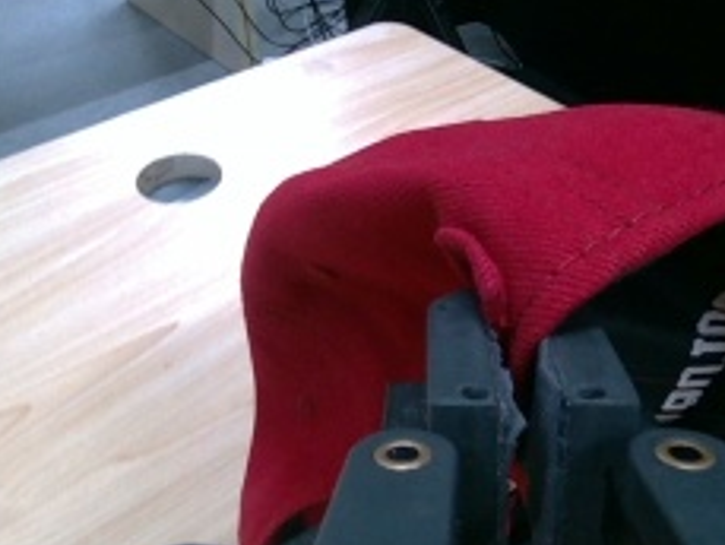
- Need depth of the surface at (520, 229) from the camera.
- Approximately 0.096m.
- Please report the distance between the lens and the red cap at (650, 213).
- Roughly 0.092m.
